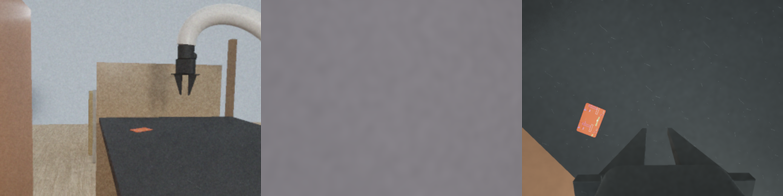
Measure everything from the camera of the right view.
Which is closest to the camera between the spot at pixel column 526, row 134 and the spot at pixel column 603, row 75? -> The spot at pixel column 603, row 75
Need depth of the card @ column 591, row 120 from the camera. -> ~313 mm
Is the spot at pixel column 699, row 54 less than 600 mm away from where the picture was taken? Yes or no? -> Yes
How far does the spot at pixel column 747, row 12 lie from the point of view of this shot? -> ~275 mm
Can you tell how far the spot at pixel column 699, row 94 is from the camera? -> ~308 mm
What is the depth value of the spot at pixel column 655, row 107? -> ~311 mm
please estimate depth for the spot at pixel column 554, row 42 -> ~277 mm
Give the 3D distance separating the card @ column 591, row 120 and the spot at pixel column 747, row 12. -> ~476 mm
